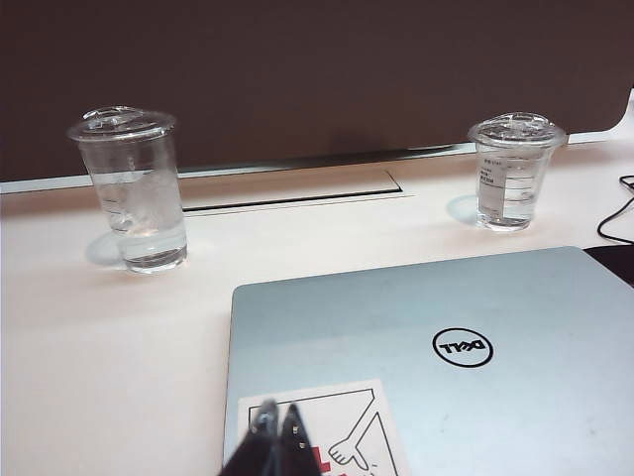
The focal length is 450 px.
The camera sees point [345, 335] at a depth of 0.335 metres.
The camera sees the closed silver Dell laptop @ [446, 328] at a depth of 0.336 metres.
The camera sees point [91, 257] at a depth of 0.508 metres.
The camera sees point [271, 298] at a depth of 0.382 metres.
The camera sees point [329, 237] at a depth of 0.522 metres.
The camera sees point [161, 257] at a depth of 0.464 metres.
